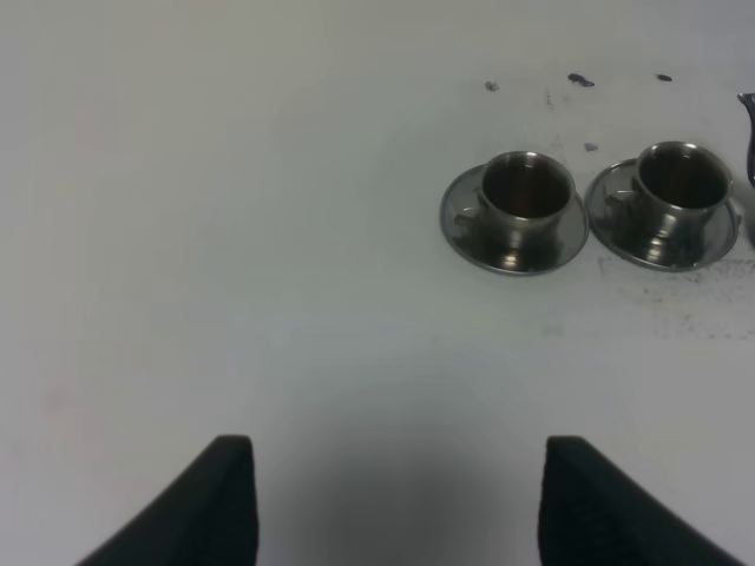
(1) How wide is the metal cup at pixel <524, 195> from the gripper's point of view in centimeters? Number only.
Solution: 5.6
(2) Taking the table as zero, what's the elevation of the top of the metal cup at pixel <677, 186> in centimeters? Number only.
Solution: 4.1
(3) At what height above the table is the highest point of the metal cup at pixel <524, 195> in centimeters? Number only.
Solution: 3.9
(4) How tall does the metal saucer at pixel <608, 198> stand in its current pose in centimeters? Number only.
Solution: 1.6
